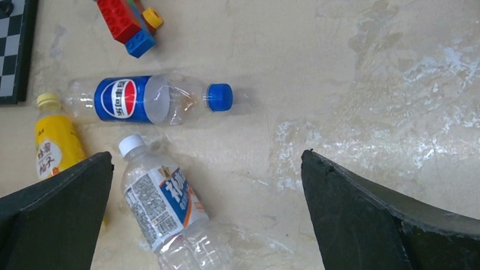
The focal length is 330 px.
As the picture shows it, must the blue-labelled bottle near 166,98 be moved right or left so that it lines up with the unmoving gripper?
=> right
If the fingertips moved straight toward the blue cap near 220,91 and could travel 30 cm, would they reach it?
=> yes
